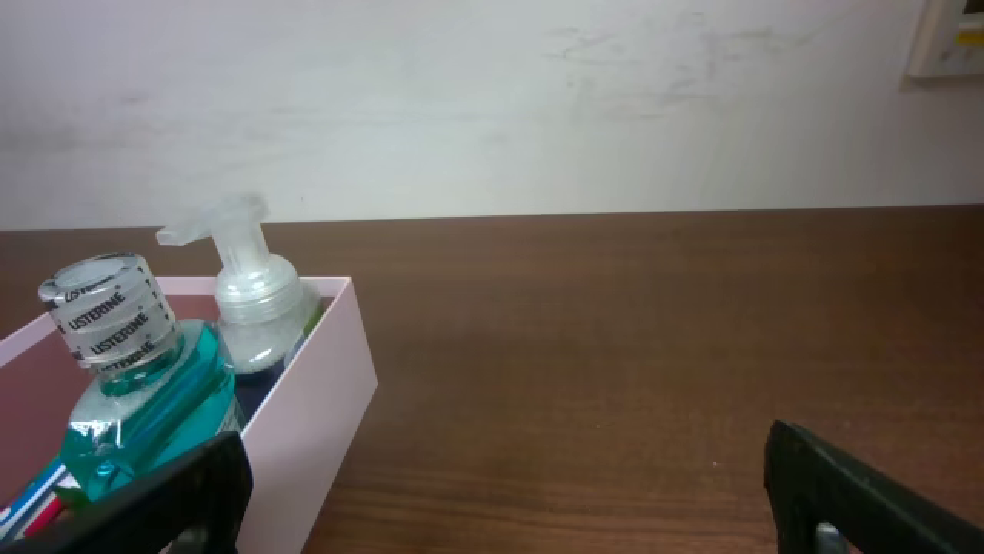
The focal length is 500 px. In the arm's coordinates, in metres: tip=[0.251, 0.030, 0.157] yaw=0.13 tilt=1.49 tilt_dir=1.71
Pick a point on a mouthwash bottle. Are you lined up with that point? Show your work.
Mouthwash bottle: at (131, 391)
Going straight down, the gripper lands: below the picture
Gap right in the picture ≈ -0.129 m
Gap up in the picture ≈ 0.064 m
Picture right, in the arm's axes = (cos(yaw), sin(yaw)) = (cos(0.13), sin(0.13)) = (0.992, 0.130)
Picture up, in the arm's axes = (-sin(yaw), cos(yaw)) = (-0.130, 0.992)
Move = gap right * picture right + gap up * picture up = -0.129 * (0.992, 0.130) + 0.064 * (-0.130, 0.992) = (-0.136, 0.047) m
Goal = tip + move = (0.251, 0.030) + (-0.136, 0.047) = (0.115, 0.077) m
Length of the move = sqrt((-0.136)^2 + 0.047^2) = 0.144 m
Lined up (within 0.02 m)? 0.144 >= 0.02, so no
